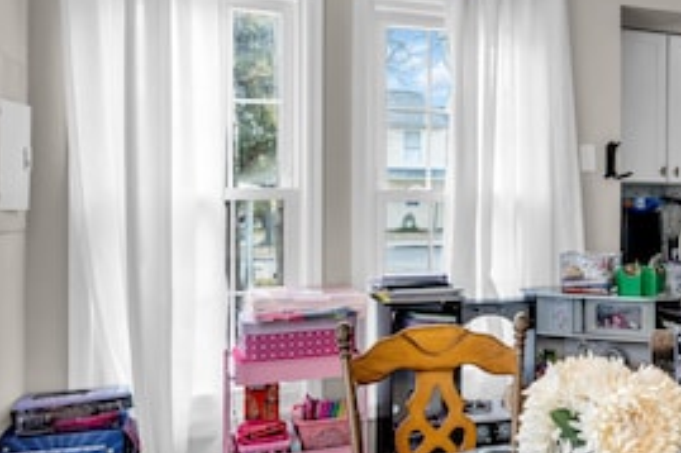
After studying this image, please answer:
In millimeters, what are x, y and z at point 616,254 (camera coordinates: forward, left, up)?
(3093, -1168, -119)

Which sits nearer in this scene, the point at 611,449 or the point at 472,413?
the point at 611,449

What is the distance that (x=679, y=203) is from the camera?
4.25 meters

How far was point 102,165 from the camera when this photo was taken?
2.94m

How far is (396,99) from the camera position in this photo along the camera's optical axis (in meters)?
3.34

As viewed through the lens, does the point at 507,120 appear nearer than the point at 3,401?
No

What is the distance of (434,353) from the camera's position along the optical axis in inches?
81.5

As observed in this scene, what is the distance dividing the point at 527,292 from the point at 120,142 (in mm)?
1568

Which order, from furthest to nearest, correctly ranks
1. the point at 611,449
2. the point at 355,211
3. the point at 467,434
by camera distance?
the point at 355,211, the point at 467,434, the point at 611,449

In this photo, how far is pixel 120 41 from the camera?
296 centimetres

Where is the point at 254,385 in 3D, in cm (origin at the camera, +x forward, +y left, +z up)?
(286, 28, -56)

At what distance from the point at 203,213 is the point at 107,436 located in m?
0.82

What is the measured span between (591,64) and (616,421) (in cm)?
269

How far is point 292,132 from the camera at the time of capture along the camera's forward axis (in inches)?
129

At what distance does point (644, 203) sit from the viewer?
3.98m

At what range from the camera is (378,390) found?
2623 millimetres

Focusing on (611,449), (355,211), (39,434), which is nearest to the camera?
(611,449)

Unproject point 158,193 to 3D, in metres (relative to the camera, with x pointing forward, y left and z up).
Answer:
(2.95, 0.61, 0.12)

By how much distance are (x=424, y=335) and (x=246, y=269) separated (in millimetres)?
1348

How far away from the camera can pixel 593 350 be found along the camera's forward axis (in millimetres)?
2685

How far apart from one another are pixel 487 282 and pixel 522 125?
2.28ft

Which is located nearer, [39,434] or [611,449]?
[611,449]

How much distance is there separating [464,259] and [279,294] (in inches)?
30.1
